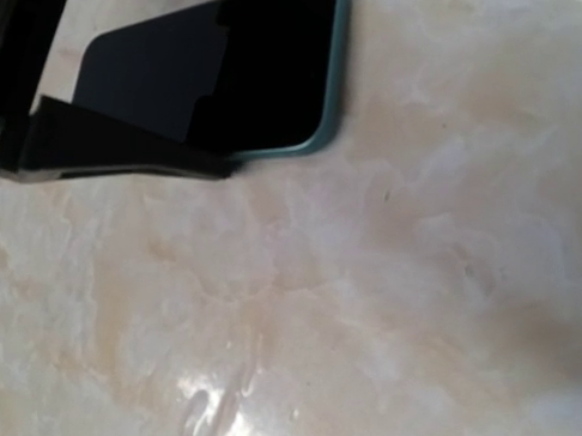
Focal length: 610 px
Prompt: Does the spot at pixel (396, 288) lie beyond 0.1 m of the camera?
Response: Yep

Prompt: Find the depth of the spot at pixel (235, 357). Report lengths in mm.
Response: It's roughly 216 mm from the lens.

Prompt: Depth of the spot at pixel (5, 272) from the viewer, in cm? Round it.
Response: Looks like 31 cm.

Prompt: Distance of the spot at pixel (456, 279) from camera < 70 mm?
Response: Nope

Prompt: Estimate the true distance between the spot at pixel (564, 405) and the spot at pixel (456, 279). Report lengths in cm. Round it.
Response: Roughly 5 cm in a straight line.

